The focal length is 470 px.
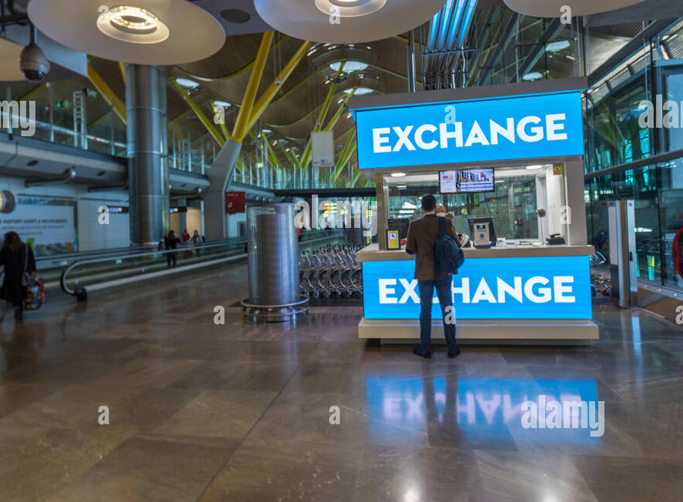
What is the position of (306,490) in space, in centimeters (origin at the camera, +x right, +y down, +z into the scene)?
(-20, 135, 262)

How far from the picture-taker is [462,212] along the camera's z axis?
21.0 feet

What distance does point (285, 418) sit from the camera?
368 cm

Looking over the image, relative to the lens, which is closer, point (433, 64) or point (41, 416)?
point (41, 416)

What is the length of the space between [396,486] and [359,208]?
40.2 m

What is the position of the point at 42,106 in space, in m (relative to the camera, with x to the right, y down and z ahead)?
(-11.64, -5.62, 18.02)

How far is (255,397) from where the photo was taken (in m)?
4.19

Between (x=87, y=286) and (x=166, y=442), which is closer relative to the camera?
(x=166, y=442)

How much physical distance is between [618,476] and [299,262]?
27.8 ft

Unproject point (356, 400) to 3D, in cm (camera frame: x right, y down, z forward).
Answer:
(13, 130, 404)

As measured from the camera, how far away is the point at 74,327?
24.7 feet

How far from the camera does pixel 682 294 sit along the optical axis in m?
8.18

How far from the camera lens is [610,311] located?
26.6ft

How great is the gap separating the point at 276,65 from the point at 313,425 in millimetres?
22793

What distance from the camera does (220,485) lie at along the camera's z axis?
8.86 ft

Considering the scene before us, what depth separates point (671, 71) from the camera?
938cm

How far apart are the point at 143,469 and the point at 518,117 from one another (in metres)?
5.50

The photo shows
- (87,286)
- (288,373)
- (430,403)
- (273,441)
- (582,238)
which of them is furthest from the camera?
(87,286)

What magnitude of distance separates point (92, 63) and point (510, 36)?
20.2m

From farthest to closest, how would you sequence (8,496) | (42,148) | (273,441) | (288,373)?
1. (42,148)
2. (288,373)
3. (273,441)
4. (8,496)

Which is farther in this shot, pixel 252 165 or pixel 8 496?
pixel 252 165

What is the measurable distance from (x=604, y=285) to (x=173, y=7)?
8.73 m

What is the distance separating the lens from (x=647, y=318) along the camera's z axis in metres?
7.35
